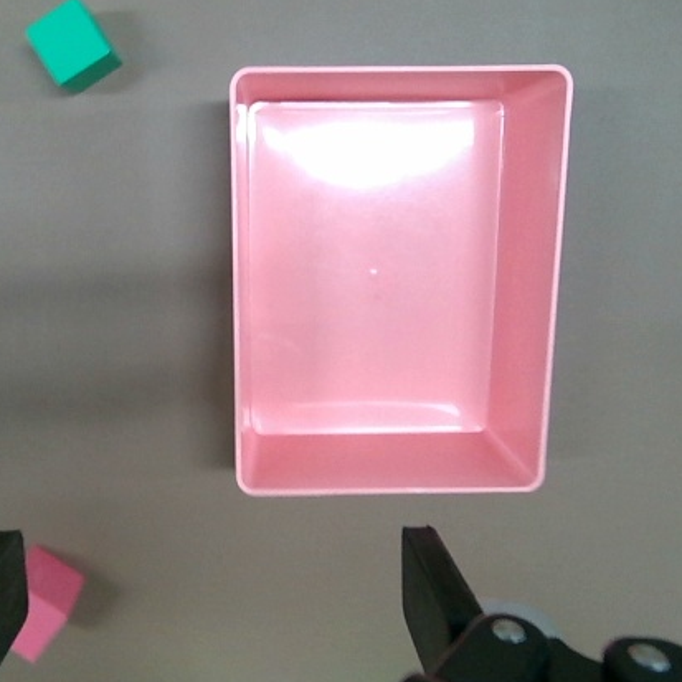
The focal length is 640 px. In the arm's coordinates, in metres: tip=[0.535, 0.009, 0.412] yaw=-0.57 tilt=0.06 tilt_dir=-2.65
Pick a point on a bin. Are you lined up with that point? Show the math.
Bin: pixel (549, 271)
Spot straight below the gripper: (254, 291)
Error right in the picture ≈ 0.224 m
Error up in the picture ≈ 0.026 m
Picture right, in the arm's axes = (cos(yaw), sin(yaw)) = (cos(-0.57), sin(-0.57)) = (0.842, -0.540)
Picture up, in the arm's axes = (-sin(yaw), cos(yaw)) = (0.540, 0.842)
Move = error right × picture right + error up × picture up = 0.224 × (0.842, -0.540) + 0.026 × (0.540, 0.842) = (0.203, -0.099) m
New position = tip + move = (0.535, 0.009) + (0.203, -0.099) = (0.738, -0.090) m
Length of the move = √(0.203² + (-0.099)²) = 0.226 m
Lined up (within 0.02 m)? 0.226 ≥ 0.02, so no
